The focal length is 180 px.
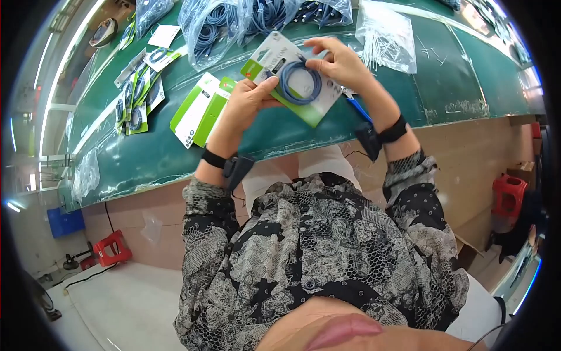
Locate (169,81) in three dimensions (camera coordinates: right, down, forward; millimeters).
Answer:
(-362, -299, 457)

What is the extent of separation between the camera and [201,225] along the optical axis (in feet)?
0.989

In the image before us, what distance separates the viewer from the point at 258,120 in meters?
0.457

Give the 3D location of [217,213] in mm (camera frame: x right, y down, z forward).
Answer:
(-123, 83, 337)

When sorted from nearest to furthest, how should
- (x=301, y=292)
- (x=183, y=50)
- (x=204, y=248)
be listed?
(x=301, y=292) → (x=204, y=248) → (x=183, y=50)

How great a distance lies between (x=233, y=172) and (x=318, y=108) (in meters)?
0.198

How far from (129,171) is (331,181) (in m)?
0.720

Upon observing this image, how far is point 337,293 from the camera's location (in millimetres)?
147

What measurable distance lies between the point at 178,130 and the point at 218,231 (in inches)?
11.77

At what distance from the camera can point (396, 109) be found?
0.774 ft

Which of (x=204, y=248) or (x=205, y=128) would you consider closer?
(x=204, y=248)

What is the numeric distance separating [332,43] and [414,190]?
0.289 metres

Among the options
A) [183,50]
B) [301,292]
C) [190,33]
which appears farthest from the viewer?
[183,50]

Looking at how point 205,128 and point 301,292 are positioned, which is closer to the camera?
point 301,292

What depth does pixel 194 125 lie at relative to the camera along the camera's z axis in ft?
1.376

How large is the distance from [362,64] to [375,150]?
0.160m

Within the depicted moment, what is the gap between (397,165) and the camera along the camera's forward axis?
11.11 inches

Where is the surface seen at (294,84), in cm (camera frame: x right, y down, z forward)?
(2.7, -15.4, 29.2)

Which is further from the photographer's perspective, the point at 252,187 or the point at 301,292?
the point at 252,187

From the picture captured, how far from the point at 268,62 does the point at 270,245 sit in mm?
286

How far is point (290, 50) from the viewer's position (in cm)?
26.1

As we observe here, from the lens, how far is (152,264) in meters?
1.550

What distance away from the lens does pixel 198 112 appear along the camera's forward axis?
0.412 meters
